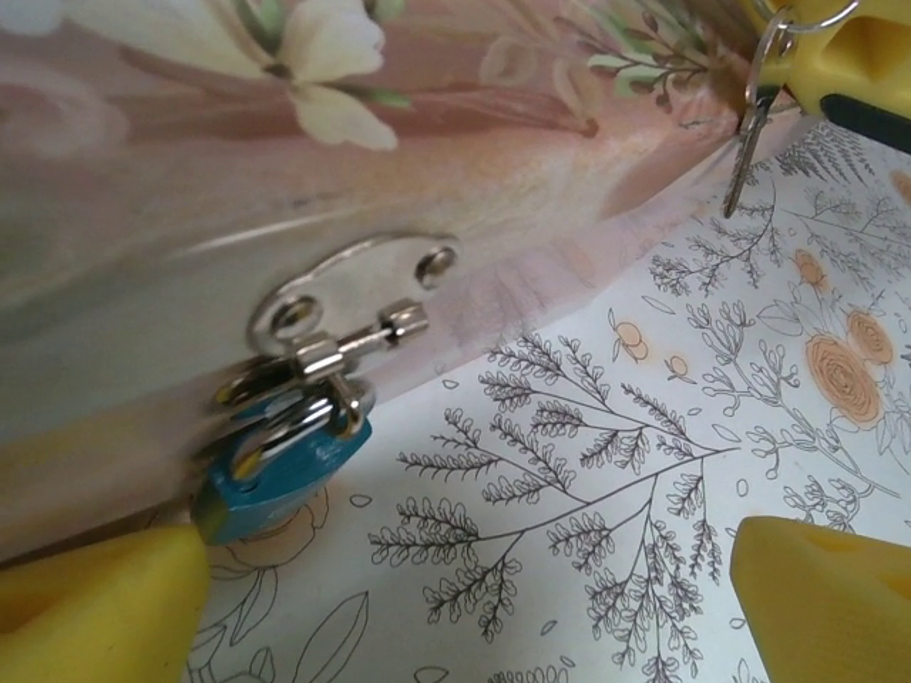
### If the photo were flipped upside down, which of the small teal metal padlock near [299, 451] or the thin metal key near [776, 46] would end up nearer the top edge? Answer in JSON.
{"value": "the small teal metal padlock"}

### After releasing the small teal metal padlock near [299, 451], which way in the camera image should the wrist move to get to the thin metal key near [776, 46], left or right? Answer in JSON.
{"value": "right"}

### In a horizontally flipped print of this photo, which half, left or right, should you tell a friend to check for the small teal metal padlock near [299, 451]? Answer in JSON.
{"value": "right"}

